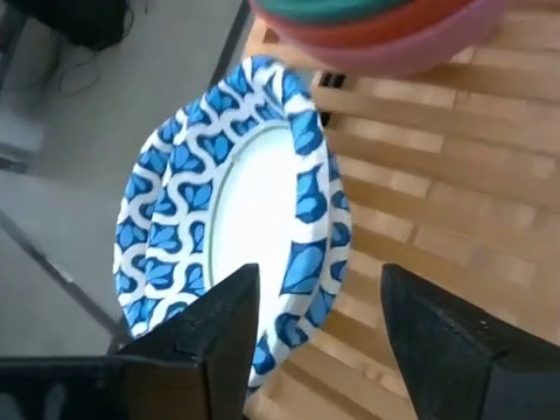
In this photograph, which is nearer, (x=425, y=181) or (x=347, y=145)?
(x=425, y=181)

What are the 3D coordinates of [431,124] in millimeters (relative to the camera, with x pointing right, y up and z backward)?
(89, 50, -220)

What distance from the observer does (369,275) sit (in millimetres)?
224

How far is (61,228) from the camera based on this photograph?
7.318 feet

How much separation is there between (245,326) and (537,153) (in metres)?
0.184

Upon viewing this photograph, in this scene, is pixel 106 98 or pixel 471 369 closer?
pixel 471 369

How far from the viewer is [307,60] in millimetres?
271

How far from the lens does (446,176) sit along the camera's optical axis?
21.1 centimetres

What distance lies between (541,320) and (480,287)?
0.099 ft

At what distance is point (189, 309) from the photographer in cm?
7.5

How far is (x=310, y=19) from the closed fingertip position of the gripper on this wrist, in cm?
12.1

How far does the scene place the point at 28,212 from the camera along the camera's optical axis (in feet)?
7.989

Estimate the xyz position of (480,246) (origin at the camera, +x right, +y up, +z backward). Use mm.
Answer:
(106, -19, -197)

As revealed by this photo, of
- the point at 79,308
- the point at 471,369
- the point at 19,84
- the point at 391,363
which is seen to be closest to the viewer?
the point at 471,369

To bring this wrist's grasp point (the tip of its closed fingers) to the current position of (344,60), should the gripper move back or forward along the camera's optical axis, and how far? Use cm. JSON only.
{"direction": "forward", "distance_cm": 7.8}

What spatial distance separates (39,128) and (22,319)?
1.231 m

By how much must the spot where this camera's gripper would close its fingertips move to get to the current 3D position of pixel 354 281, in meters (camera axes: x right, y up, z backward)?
(0.033, -0.023, -0.119)

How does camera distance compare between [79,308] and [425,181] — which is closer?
[425,181]

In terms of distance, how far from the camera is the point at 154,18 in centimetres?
210.7

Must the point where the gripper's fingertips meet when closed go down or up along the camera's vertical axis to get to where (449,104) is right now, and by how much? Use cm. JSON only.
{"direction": "up", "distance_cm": 8.1}

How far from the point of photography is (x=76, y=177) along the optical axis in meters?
2.229

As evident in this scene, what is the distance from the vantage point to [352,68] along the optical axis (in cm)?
19.6

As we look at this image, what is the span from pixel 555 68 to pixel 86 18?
240.1 centimetres

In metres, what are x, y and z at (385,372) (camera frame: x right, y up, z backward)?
(0.060, -0.092, -0.210)

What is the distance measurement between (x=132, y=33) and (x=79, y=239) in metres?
1.216

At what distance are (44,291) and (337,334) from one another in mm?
2465

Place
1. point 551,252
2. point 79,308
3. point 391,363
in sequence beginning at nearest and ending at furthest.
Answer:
point 551,252 < point 391,363 < point 79,308
